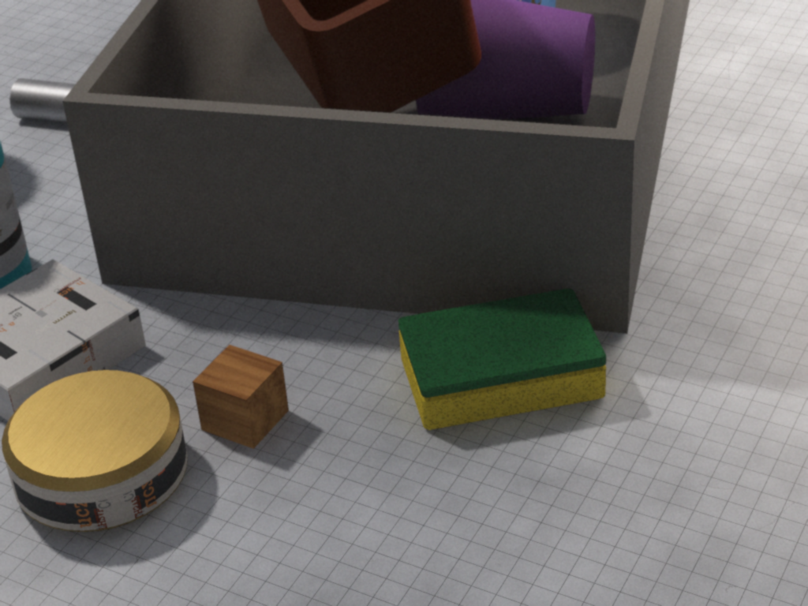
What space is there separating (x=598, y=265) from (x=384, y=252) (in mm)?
114

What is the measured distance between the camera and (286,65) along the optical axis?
1.085 metres

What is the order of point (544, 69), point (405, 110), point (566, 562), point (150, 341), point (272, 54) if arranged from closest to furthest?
1. point (566, 562)
2. point (150, 341)
3. point (544, 69)
4. point (405, 110)
5. point (272, 54)

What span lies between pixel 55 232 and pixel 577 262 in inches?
12.87

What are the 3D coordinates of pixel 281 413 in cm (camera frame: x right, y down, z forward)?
(-6.2, 5.6, 79.4)

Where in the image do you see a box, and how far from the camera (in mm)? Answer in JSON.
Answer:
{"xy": [59, 331], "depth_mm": 820}

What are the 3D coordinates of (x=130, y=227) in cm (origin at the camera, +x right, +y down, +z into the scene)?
(-15.1, -4.2, 86.7)

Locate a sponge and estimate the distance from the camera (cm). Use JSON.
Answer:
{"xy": [501, 358], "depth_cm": 77.9}

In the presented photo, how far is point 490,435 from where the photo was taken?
2.546 feet

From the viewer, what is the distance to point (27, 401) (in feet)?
2.504

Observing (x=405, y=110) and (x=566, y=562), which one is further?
(x=405, y=110)

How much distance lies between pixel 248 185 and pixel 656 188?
0.852 feet

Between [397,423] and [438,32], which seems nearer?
[397,423]

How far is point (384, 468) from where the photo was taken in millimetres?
762

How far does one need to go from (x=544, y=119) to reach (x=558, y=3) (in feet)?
0.537

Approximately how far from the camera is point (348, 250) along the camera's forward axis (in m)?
0.842

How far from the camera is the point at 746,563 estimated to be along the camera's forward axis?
69.9 centimetres

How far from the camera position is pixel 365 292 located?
0.857 m

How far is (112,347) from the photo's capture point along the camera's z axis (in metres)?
0.830
